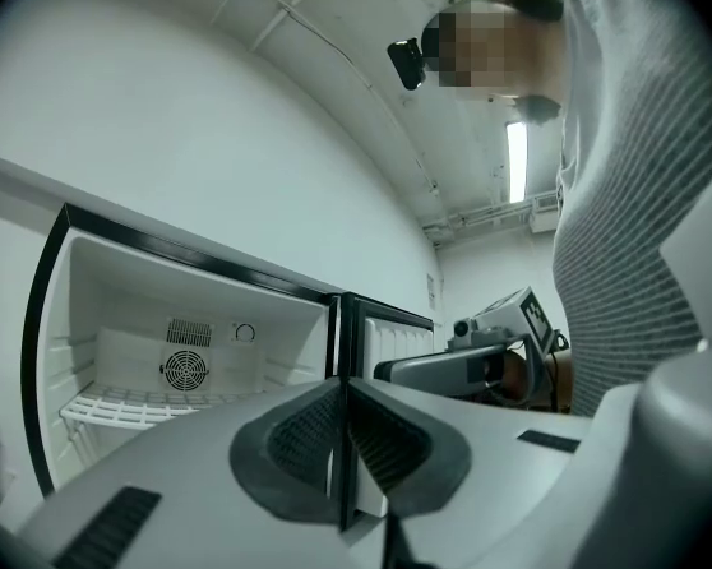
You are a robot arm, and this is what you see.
### Which is closer: the spot at [365, 132], the spot at [311, 337]?
spot at [311, 337]

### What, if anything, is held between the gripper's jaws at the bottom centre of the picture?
There doesn't appear to be anything held between the jaws.

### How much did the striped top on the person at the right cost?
The photo can't show what the top cost, so I can't tell.

### please estimate depth for the spot at [433, 237]
(in meters) Round it. Number only.
3.9

### depth from camera for the spot at [346, 202]
(in meters) Round it. Number only.
1.5

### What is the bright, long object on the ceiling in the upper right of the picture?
It is a lit ceiling light.

### Measured from the camera, is the spot at [319, 239] farther than the round fan grille at [185, 370]?
yes

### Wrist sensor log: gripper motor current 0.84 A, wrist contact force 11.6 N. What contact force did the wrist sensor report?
11.6 N

